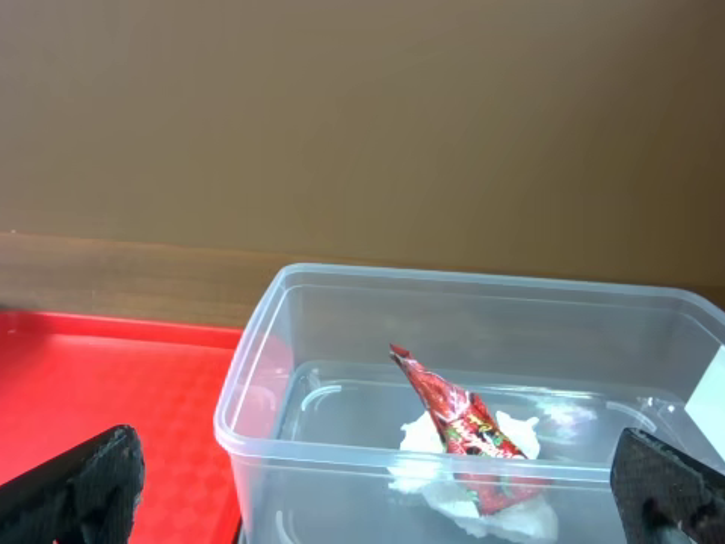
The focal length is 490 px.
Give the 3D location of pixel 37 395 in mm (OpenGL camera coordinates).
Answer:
(-239, -91, -365)

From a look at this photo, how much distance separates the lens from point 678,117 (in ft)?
1.712

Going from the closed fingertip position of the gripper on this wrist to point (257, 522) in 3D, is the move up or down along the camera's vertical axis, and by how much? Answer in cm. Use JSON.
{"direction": "down", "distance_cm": 8.9}

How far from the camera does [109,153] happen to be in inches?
23.36

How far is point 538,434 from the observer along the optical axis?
347mm

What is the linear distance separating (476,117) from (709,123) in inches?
10.04

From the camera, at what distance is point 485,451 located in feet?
0.878

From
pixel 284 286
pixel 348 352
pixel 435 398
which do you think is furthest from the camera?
pixel 348 352

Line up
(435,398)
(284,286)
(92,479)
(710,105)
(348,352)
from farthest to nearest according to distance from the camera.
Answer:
(710,105) > (348,352) > (284,286) > (435,398) > (92,479)

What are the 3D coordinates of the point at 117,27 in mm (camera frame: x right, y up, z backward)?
(-266, 265, -534)

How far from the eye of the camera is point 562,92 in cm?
52.3

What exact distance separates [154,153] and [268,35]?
0.195 metres

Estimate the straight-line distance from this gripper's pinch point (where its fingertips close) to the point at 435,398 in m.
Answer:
0.220

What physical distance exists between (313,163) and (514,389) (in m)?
0.345

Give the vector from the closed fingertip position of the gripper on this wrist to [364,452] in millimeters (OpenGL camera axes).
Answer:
(-2, -40, -107)

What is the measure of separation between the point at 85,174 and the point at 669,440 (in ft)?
2.182

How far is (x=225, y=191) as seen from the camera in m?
0.601

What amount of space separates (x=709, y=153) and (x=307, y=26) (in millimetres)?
466

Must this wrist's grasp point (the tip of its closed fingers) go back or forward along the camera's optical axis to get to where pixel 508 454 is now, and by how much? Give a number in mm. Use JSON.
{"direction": "forward", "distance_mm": 170}

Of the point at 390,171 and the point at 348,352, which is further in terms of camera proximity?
the point at 390,171

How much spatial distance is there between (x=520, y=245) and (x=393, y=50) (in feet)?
0.891

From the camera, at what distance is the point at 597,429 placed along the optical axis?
0.351 meters

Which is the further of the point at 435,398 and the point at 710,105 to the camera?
the point at 710,105

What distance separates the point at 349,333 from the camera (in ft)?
1.227

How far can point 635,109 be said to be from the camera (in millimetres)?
523

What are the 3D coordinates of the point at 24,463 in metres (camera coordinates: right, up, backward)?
(-0.209, -0.119, -0.308)

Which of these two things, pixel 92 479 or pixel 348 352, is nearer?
pixel 92 479
